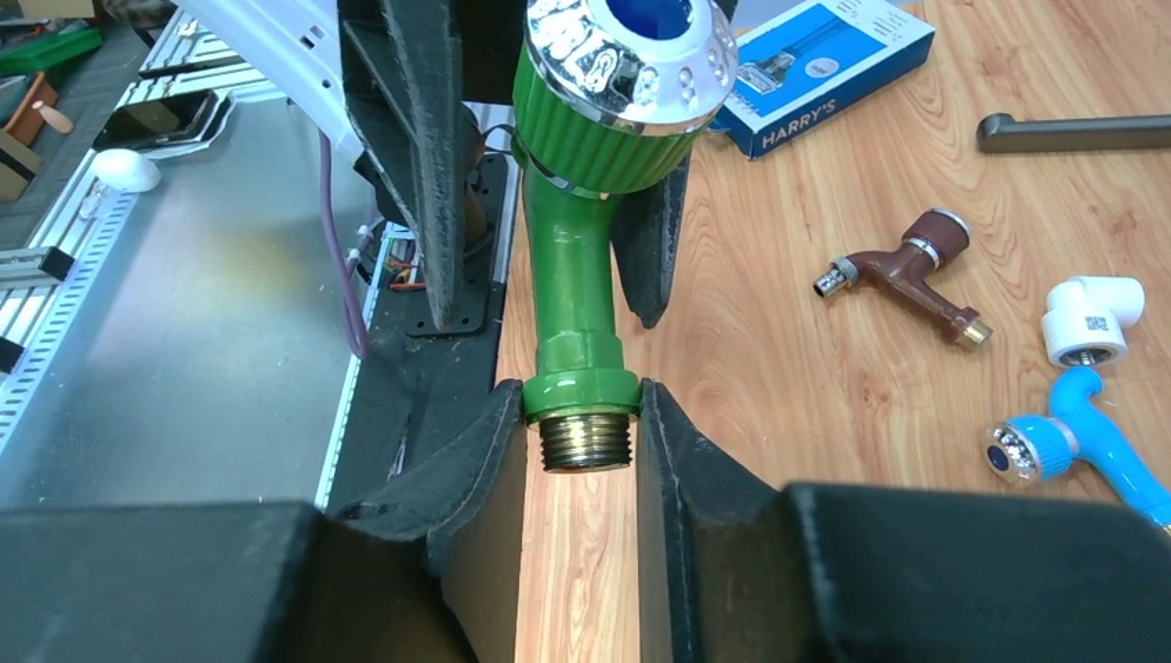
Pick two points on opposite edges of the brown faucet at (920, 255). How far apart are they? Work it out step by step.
True size ≈ 7.1 cm
Edges: (904, 302), (937, 210)
Size in the image = √((937 − 904)² + (302 − 210)²) = 98 px
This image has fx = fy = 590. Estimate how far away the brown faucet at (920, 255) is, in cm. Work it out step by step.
Distance = focal length × true size ÷ size in the image = 590 × 7.1 ÷ 98 = 42.7 cm
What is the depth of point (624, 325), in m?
0.47
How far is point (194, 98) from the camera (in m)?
0.74
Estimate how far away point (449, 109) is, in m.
0.12
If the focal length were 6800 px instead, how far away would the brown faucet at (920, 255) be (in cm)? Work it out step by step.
Distance = focal length × true size ÷ size in the image = 6800 × 7.1 ÷ 98 = 492.7 cm
